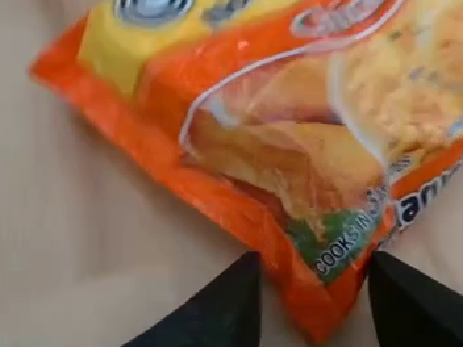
The packet, left or right of the fingertips, and how much? Reply in plain English. For the packet: 0.6 cm to the left.
Estimate how far from the lens the packet is. Reply in plain English. The depth is 10.7 cm.
by how far is the packet above or below the gripper axis in the wrist cam image
Reply in plain English. Shift 4.5 cm up to line up.
